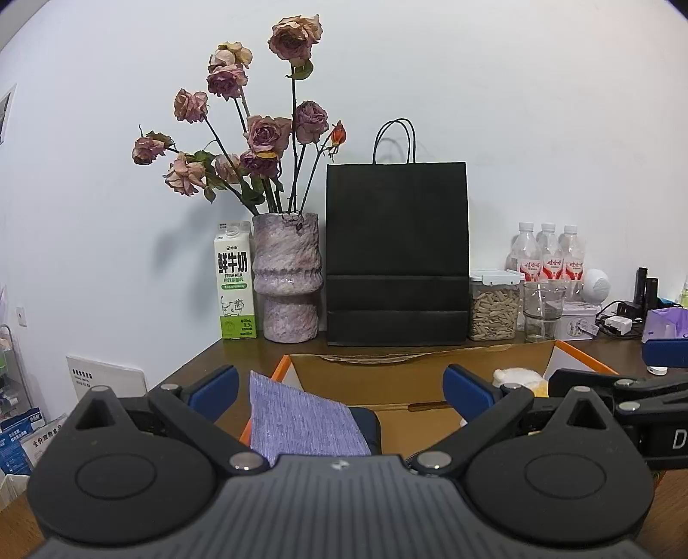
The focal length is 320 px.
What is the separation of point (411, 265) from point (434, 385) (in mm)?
258

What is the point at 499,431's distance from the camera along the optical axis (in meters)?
0.068

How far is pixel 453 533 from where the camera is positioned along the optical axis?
3.7 centimetres

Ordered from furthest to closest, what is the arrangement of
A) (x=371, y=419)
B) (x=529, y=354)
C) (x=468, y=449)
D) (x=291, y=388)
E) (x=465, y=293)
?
1. (x=465, y=293)
2. (x=529, y=354)
3. (x=371, y=419)
4. (x=291, y=388)
5. (x=468, y=449)

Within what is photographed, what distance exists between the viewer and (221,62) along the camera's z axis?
410 millimetres

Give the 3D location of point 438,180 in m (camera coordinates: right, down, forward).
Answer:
(0.170, -0.188, 0.524)

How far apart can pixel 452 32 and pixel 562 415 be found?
32.88 inches

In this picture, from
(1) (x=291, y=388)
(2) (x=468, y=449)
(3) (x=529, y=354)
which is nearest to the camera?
(2) (x=468, y=449)

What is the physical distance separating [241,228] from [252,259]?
66 millimetres

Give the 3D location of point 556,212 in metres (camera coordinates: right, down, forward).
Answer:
(0.492, -0.172, 0.603)

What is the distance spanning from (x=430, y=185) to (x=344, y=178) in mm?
153

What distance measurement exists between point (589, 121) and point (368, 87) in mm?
571

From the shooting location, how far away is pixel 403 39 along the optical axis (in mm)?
573

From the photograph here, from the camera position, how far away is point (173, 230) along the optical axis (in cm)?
71.5

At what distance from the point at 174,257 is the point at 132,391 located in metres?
0.466

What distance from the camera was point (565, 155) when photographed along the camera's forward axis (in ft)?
1.886

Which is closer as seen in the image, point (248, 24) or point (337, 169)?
point (337, 169)

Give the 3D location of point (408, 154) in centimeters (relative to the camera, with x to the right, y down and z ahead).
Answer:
(14.0, -28.0, 62.5)

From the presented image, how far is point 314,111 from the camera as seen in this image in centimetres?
47.1

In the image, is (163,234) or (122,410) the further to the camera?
(163,234)

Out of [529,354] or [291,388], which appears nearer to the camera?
[291,388]

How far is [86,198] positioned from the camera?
0.734 metres

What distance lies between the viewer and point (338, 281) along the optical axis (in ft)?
1.881
